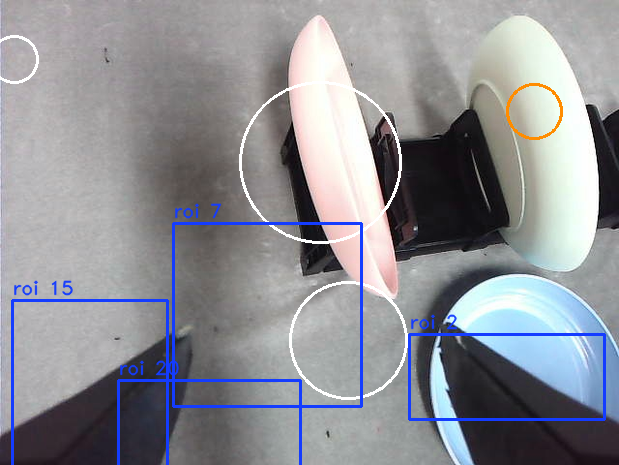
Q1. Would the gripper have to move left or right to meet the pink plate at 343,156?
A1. right

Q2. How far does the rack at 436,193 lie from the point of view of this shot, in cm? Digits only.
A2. 42

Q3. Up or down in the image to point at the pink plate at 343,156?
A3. up

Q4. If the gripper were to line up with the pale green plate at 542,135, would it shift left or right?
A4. right

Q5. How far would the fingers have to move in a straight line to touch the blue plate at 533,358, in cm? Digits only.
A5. 36

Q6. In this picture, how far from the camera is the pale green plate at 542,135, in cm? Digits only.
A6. 26

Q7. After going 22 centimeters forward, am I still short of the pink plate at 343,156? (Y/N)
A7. N

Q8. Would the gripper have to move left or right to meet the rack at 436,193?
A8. right

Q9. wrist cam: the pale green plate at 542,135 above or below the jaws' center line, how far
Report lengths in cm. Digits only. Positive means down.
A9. -3

